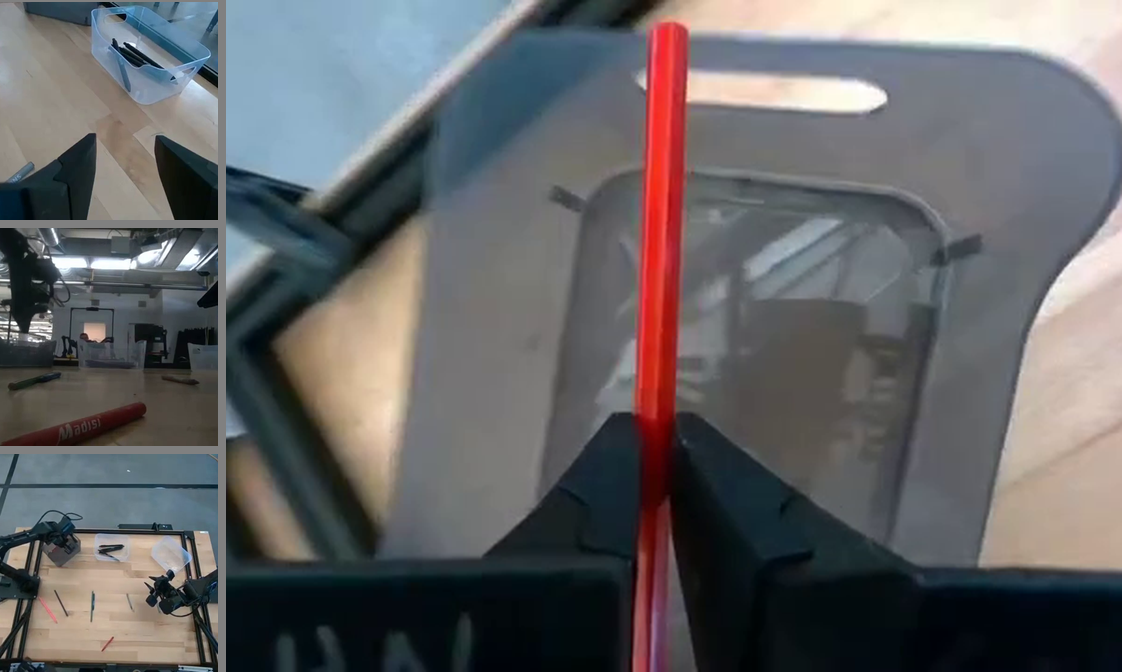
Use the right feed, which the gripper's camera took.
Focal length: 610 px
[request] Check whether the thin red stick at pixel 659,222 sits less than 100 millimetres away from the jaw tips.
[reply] yes
